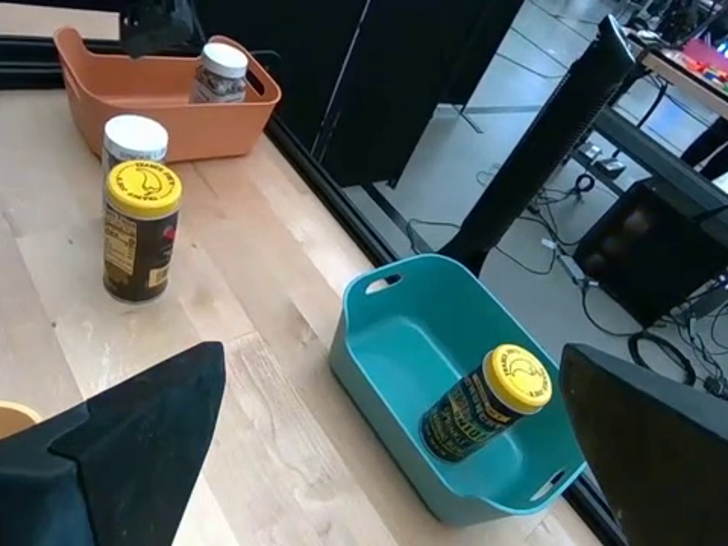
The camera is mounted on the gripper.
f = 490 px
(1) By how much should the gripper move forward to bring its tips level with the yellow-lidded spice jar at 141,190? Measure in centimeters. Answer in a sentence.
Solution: The remaining forward travel before the fingers are even with the yellow-lidded spice jar at 141,190 is 23.3 centimeters.
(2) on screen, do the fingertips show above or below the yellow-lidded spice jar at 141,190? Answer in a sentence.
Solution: The fingertips appear below the yellow-lidded spice jar at 141,190 in the picture.
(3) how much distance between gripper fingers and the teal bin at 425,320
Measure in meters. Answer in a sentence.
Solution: Right now, the teal bin at 425,320 is 0.371 meters from the gripper tips.
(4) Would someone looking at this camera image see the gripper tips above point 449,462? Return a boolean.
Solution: True.
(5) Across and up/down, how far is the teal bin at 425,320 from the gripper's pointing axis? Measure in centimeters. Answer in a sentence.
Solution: The in-plane displacement from the gripper axis to the teal bin at 425,320 amounts to 6.5 centimeters right and 15.1 centimeters down.
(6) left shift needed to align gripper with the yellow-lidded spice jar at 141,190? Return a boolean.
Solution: True
